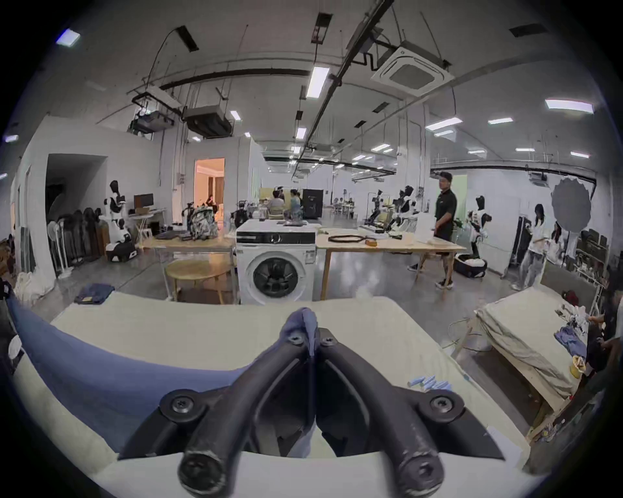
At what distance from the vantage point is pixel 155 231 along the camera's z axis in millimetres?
3902

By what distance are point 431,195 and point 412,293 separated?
5.150 metres

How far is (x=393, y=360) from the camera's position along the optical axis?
556 mm

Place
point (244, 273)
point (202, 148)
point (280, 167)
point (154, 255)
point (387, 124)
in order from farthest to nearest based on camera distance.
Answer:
1. point (280, 167)
2. point (387, 124)
3. point (202, 148)
4. point (154, 255)
5. point (244, 273)

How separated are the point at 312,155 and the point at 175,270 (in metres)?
7.667

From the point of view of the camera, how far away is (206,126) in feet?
12.895

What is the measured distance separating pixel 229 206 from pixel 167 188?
2.194 meters

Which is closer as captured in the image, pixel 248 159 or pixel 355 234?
pixel 355 234

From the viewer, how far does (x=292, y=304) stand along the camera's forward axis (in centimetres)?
91.6

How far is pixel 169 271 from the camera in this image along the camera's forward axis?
4.634 ft

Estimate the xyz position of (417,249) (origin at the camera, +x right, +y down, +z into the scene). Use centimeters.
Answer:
(97.2, 0.3, 151.1)

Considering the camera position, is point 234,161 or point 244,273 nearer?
point 244,273

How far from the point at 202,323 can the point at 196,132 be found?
232.87 inches

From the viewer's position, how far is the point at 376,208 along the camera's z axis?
6.201 metres

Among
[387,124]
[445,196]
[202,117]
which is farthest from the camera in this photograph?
[387,124]

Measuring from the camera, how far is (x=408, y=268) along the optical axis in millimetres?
3178

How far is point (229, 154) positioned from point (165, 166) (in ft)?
7.081

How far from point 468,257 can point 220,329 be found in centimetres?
413.8

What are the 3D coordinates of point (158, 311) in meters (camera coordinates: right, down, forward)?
(-0.771, 0.314, 0.684)

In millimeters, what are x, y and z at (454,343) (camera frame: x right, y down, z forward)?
(1366, 908, 1265)

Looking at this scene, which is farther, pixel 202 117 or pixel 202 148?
pixel 202 148

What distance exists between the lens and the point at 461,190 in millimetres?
3370

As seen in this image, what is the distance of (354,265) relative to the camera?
131.93 inches
